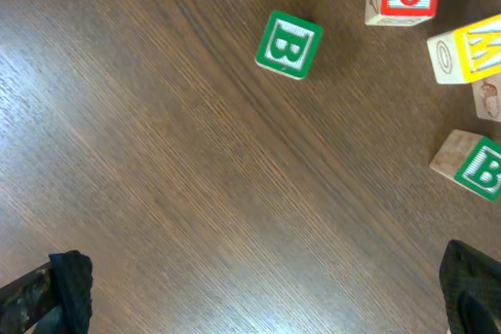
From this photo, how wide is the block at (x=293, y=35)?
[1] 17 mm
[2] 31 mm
[2] 31 mm
